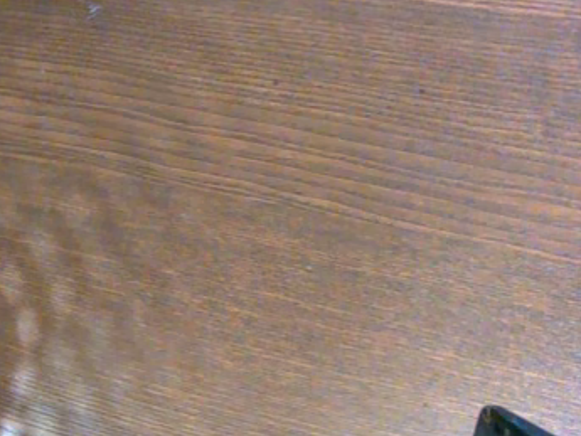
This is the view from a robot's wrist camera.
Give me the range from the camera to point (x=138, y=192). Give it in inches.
10.9 in
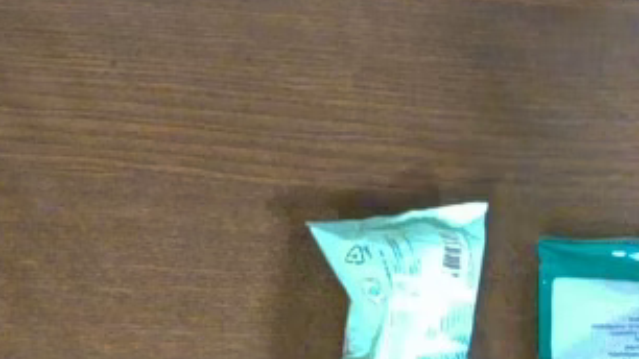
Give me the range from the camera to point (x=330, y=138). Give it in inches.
13.8 in
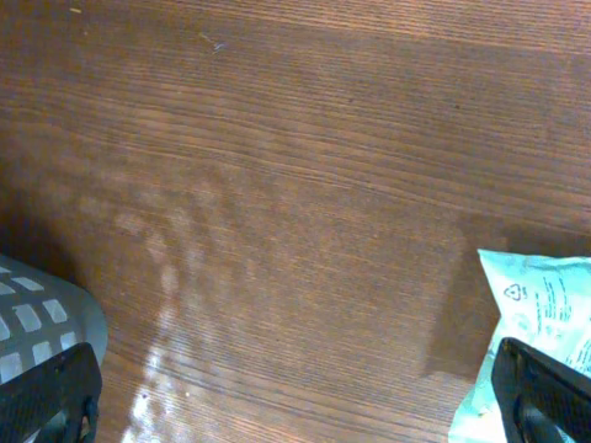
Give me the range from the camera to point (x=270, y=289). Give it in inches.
11.1 in
